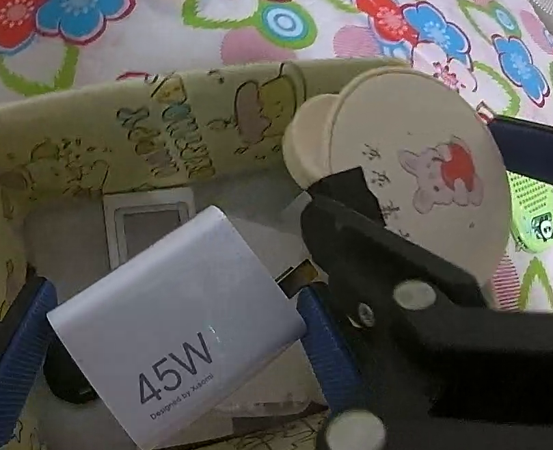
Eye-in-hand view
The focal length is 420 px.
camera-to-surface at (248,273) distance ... 4.4 inches.
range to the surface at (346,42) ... 11.4 inches.
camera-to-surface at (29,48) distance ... 8.7 inches.
